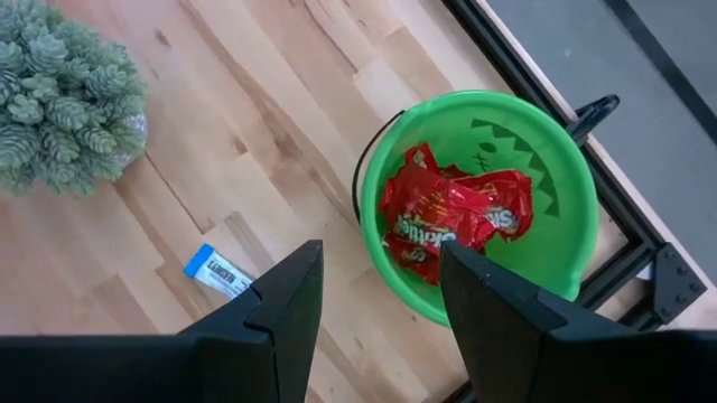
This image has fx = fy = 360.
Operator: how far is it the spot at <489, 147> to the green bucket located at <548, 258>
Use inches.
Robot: 4.1 in
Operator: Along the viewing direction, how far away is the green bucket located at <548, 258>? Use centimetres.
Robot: 27.6 cm
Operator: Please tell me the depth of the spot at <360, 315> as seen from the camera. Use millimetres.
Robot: 367 mm
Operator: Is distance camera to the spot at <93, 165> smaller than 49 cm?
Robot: yep
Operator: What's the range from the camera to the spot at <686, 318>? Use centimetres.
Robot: 38.0 cm
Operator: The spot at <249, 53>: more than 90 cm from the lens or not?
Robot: nope
